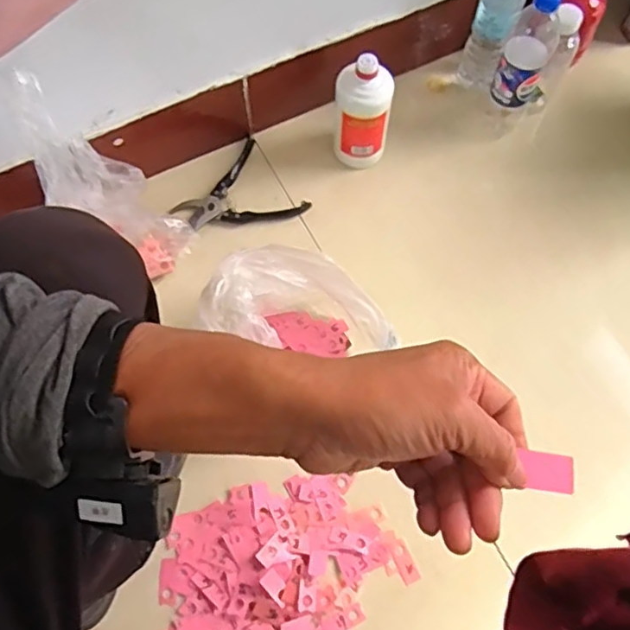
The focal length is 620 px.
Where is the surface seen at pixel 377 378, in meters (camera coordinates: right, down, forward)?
(0.030, 0.030, 0.295)

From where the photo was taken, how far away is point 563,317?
36.30 inches

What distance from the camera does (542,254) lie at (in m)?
0.944

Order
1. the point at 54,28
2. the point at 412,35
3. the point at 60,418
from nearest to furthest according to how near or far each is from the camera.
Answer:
1. the point at 60,418
2. the point at 54,28
3. the point at 412,35

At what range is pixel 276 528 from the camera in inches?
29.32

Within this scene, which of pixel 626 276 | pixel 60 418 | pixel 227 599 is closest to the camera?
pixel 60 418

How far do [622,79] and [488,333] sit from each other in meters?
0.485

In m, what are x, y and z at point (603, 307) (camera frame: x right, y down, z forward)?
(0.429, -0.012, 0.914)

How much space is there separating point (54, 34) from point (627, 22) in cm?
92.0

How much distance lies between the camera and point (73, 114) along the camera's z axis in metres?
0.766

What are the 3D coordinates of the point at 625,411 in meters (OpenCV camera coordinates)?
(0.431, 0.134, 0.859)

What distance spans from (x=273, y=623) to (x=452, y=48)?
92.2 cm

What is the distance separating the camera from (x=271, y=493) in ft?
2.507

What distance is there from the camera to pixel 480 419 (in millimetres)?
297

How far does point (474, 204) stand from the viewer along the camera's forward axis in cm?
95.4

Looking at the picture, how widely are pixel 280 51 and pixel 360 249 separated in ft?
0.984

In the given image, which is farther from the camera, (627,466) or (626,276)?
(626,276)

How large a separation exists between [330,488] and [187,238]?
392 millimetres

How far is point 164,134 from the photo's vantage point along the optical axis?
2.873 feet

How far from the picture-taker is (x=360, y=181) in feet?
3.059

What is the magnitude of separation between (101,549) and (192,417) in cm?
36.5

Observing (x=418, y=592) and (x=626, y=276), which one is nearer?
(x=418, y=592)

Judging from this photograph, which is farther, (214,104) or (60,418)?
(214,104)
